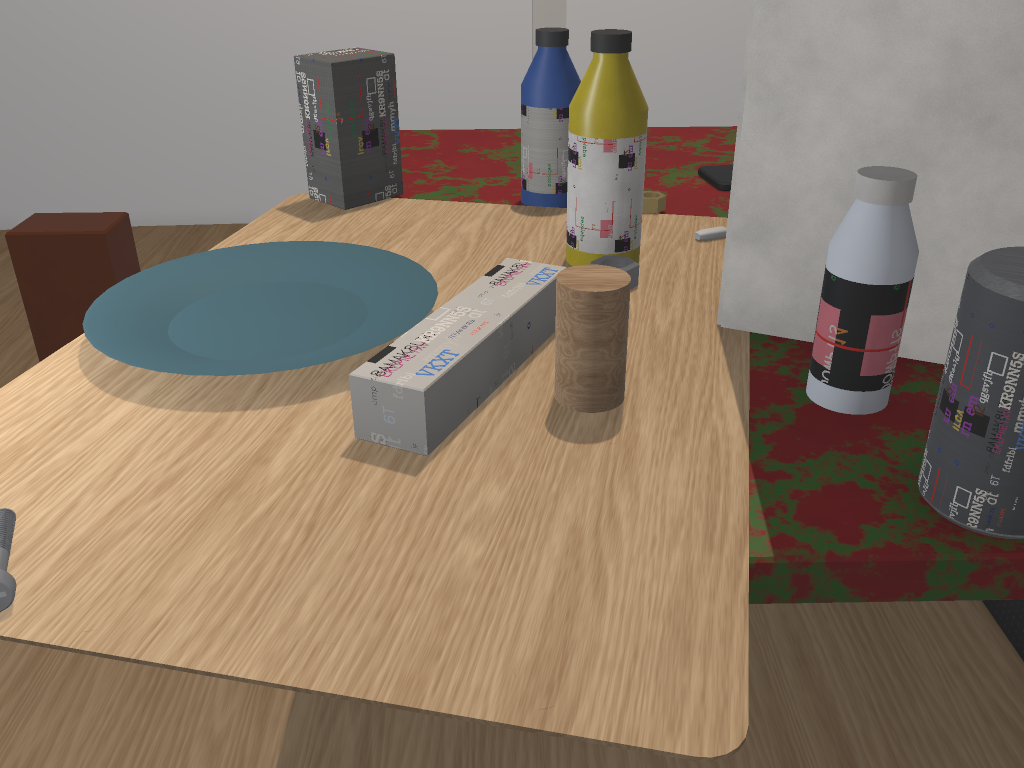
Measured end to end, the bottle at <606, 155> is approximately 164 mm.
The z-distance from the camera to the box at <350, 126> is 853 mm.
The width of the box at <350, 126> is 92 mm.
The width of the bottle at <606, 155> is 58 mm.
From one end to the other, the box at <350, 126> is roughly 141 mm.
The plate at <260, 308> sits 662 mm from the camera.
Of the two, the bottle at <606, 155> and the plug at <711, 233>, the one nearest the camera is the bottle.
